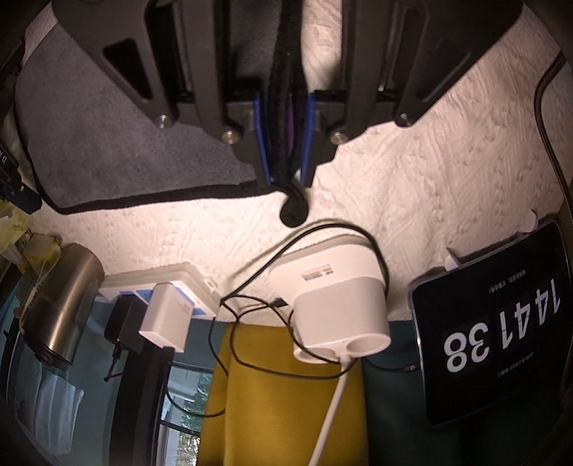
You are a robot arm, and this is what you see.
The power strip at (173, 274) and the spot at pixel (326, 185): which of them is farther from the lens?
the power strip at (173, 274)
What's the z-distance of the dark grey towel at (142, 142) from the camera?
11.5 cm
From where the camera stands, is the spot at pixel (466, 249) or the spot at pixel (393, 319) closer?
the spot at pixel (466, 249)
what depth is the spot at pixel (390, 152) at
12.3 cm
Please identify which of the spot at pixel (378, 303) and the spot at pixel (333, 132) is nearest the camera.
the spot at pixel (333, 132)
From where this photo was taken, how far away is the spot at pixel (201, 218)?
16.5 cm
